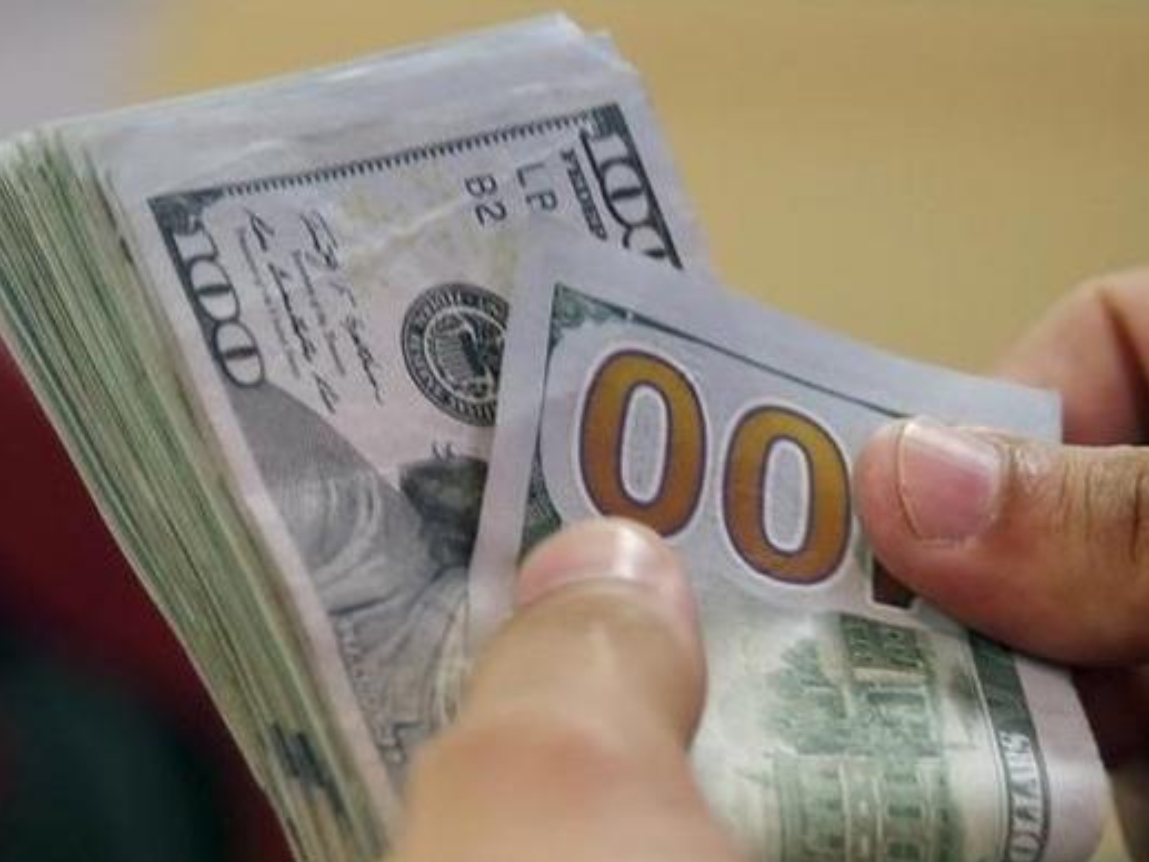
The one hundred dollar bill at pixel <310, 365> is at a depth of 38.1 cm.
